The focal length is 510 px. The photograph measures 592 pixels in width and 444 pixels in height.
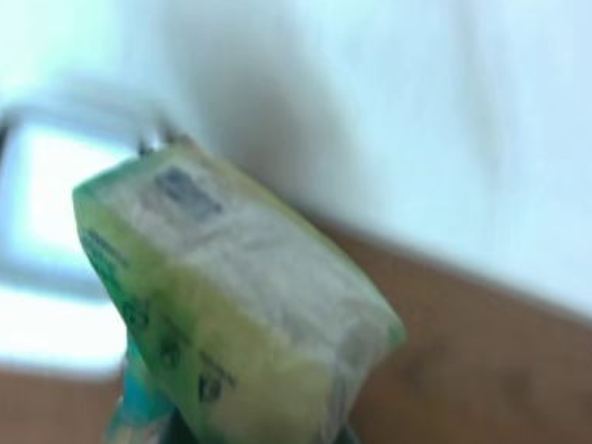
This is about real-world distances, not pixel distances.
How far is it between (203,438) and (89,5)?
26.4cm

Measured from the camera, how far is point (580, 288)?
17.93 inches

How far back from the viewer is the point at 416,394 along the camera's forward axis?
360mm

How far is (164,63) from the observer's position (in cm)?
28.9

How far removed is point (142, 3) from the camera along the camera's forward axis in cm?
26.5

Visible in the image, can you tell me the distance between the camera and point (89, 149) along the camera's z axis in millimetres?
240

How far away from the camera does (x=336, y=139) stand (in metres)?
0.33

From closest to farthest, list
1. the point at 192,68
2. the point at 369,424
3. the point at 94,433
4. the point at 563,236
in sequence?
1. the point at 94,433
2. the point at 192,68
3. the point at 369,424
4. the point at 563,236

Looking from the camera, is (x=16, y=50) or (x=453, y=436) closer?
(x=16, y=50)

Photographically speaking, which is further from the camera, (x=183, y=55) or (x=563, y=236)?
(x=563, y=236)

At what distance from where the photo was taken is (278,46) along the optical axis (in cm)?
28.7

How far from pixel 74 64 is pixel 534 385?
0.40m

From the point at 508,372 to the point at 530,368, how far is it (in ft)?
0.08

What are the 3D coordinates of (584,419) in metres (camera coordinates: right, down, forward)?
(0.223, 0.154, 0.414)

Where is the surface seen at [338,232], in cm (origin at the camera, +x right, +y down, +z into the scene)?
(3.1, 0.8, 38.9)

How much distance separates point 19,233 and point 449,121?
256mm

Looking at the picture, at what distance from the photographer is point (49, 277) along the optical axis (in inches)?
8.67

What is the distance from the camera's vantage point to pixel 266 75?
299 millimetres

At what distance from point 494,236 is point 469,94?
13.6 centimetres

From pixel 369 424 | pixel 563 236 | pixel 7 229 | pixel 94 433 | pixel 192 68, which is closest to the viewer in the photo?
pixel 7 229

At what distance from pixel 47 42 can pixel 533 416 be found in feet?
1.38

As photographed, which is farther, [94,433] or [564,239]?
[564,239]

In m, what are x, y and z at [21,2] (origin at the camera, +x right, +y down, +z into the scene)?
(-0.149, -0.119, 0.262)
